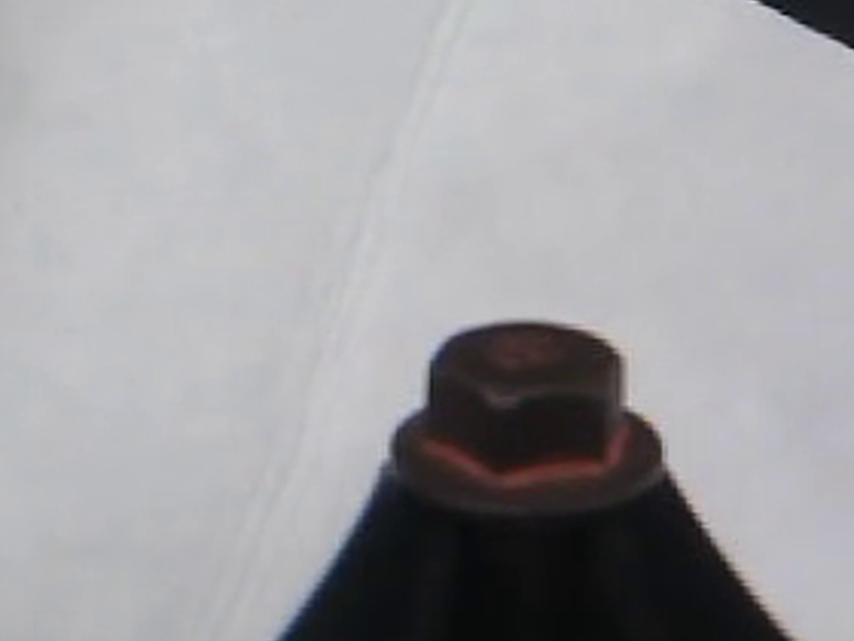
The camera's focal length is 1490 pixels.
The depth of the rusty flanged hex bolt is 108 millimeters.
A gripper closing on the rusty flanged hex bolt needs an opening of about 15 millimeters.
